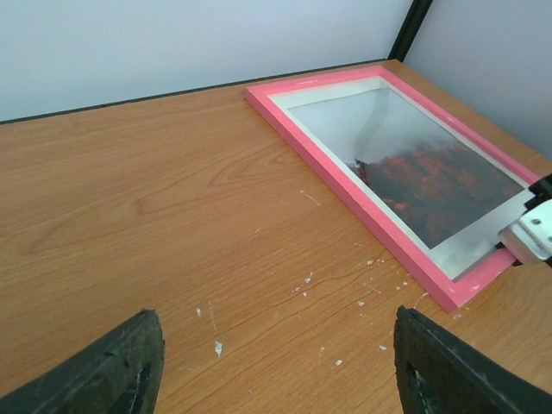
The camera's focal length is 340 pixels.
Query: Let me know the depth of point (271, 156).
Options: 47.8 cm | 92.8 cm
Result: 47.8 cm
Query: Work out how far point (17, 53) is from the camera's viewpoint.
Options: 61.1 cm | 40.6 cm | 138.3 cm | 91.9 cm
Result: 40.6 cm
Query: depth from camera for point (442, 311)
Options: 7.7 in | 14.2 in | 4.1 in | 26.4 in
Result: 14.2 in
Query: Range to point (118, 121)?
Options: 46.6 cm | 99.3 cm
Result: 46.6 cm
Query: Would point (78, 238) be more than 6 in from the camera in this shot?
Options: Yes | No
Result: Yes
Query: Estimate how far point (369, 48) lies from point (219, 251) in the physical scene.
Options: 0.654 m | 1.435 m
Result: 0.654 m
